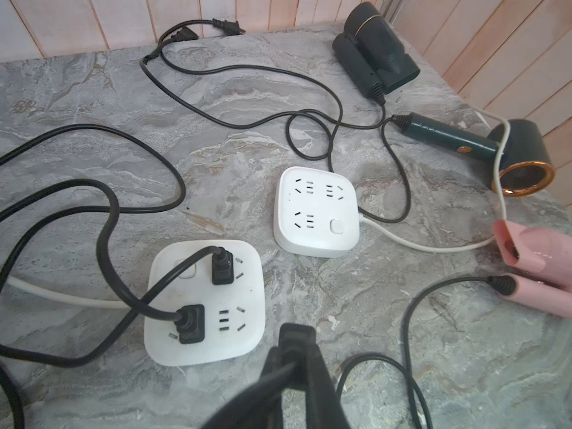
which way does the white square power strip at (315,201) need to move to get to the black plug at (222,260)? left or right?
Left.
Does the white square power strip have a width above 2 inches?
Yes.
